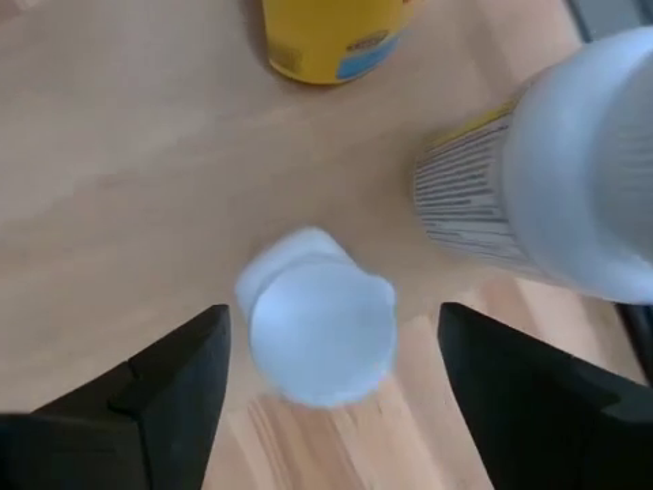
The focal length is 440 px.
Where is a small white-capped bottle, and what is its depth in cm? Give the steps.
Position in the image: (319, 327)
Edges: (268, 382), (360, 265)
Span in pixels = sqrt((360 - 268)^2 + (382 - 265)^2) = 149 px
True span: about 3.8 cm
Distance = focal length * true span / span in pixels = 440 * 3.8 / 149 = 11.2 cm
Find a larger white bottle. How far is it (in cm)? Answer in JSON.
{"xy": [618, 164], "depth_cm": 8.2}
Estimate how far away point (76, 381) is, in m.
0.20
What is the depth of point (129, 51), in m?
0.19
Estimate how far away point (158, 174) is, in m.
0.19
